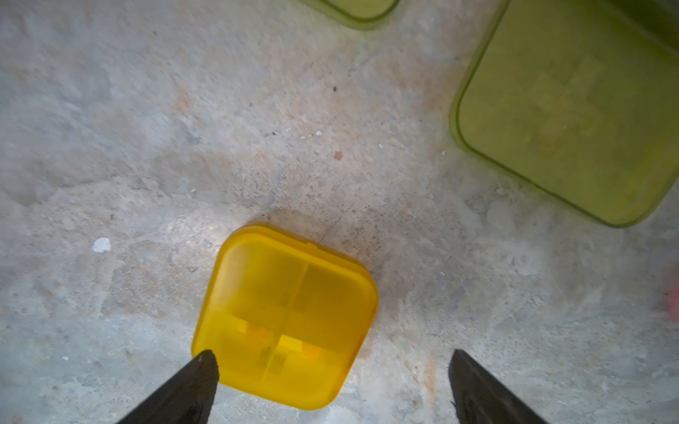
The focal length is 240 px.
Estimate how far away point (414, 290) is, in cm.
12.2
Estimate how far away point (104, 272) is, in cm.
11.7
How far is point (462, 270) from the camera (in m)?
0.121
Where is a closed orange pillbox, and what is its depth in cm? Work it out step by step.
Location: (287, 315)
Edge pixels: (207, 290), (360, 347)
Apparent size = sqrt((360 - 207)^2 + (347 - 290)^2) = 163 px
True size ≈ 7.2 cm
Depth = focal length * true size / apparent size = 240 * 7.2 / 163 = 10.6 cm
